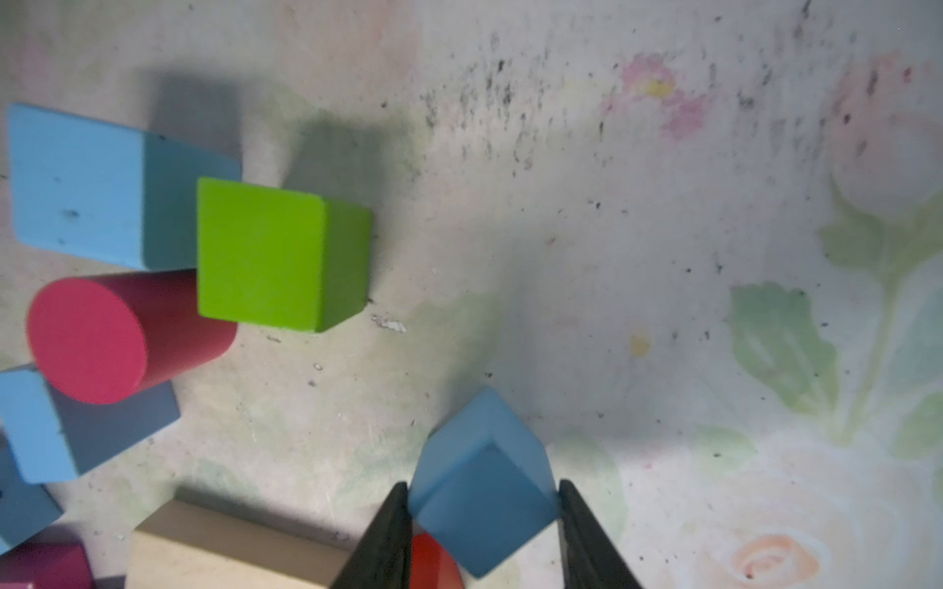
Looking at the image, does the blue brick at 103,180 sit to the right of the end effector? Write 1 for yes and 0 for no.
0
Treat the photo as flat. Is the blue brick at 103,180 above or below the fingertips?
Above.
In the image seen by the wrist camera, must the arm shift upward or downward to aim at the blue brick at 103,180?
Up.
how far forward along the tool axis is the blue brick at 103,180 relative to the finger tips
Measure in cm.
1.6 cm.
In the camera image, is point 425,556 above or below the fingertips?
Below.
